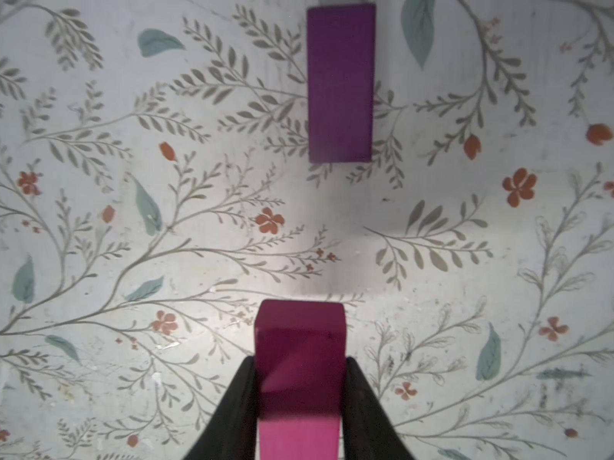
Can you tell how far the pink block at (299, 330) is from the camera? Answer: 8.2 centimetres
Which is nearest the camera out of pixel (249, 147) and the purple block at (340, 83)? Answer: The purple block at (340, 83)
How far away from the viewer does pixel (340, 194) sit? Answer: 13.6 centimetres
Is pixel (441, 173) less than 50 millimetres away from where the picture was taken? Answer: Nope
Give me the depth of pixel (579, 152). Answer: 12.6 centimetres
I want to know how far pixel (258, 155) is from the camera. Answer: 13.4 centimetres
